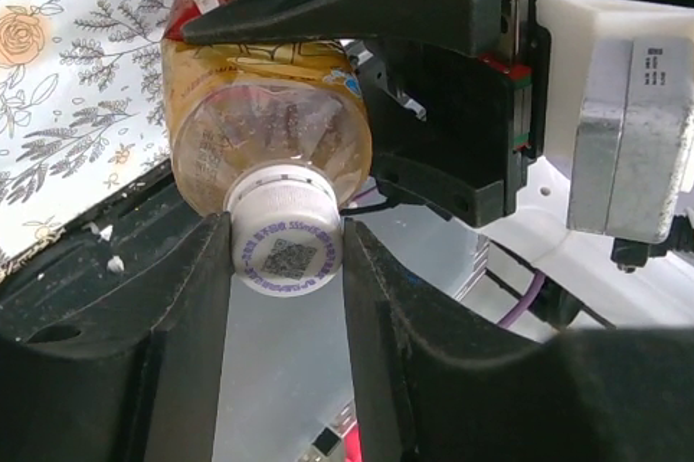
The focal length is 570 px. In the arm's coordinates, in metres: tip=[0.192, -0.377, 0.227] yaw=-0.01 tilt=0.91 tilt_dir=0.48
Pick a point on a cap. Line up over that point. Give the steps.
Cap: at (282, 206)
Going straight down, the gripper lands at: (287, 230)
Offset right in the image ≈ -0.004 m
Offset up in the image ≈ 0.011 m
Image right, in the arm's axes = (cos(yaw), sin(yaw)) = (cos(-0.01), sin(-0.01)) = (1.000, -0.010)
Image up, in the arm's axes = (-sin(yaw), cos(yaw)) = (0.010, 1.000)
Move = offset right × image right + offset up × image up = -0.004 × (1.000, -0.010) + 0.011 × (0.010, 1.000) = (-0.004, 0.011) m
Goal = tip + move = (0.192, -0.377) + (-0.004, 0.011) = (0.188, -0.366) m
Length of the move = √((-0.004)² + 0.011²) = 0.012 m
Lined up before the move (within 0.02 m)? 0.012 < 0.02, so yes
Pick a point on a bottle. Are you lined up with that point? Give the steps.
Bottle: at (267, 120)
Going straight down, the gripper lands at: (287, 230)
Offset right in the image ≈ 0.021 m, after correcting for the viewing angle (in raw pixels, the point is left of the landing spot)
Offset up in the image ≈ 0.017 m
Image right, in the arm's axes = (cos(yaw), sin(yaw)) = (cos(-0.01), sin(-0.01)) = (1.000, -0.010)
Image up, in the arm's axes = (-sin(yaw), cos(yaw)) = (0.010, 1.000)
Move = offset right × image right + offset up × image up = 0.021 × (1.000, -0.010) + 0.017 × (0.010, 1.000) = (0.021, 0.017) m
Goal = tip + move = (0.192, -0.377) + (0.021, 0.017) = (0.213, -0.360) m
Length of the move = √(0.021² + 0.017²) = 0.027 m
Lined up (within 0.02 m)? 0.027 ≥ 0.02, so no
